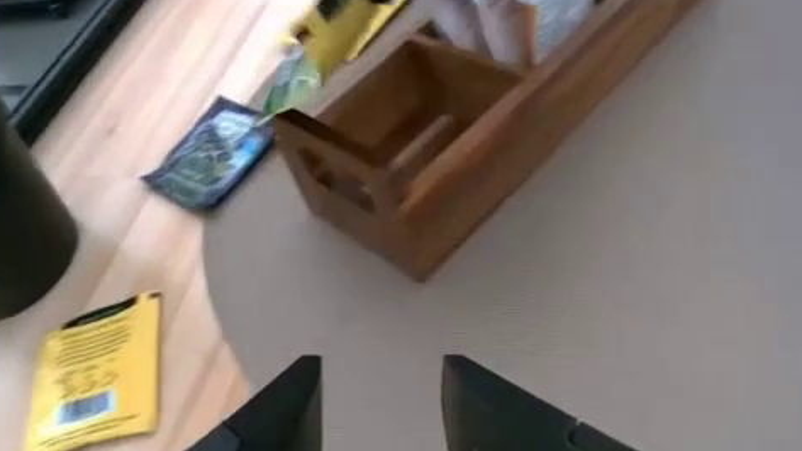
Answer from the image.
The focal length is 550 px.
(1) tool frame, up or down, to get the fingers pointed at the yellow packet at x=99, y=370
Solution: down
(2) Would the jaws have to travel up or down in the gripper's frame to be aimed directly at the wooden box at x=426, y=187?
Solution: up
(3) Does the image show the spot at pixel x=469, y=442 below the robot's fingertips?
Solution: yes
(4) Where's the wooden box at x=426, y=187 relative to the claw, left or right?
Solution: right
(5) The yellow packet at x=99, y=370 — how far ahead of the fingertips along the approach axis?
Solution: 130 mm
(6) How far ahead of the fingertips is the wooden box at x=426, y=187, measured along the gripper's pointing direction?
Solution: 108 mm
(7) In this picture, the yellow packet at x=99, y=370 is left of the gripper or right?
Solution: left
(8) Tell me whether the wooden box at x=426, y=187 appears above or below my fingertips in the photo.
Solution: above
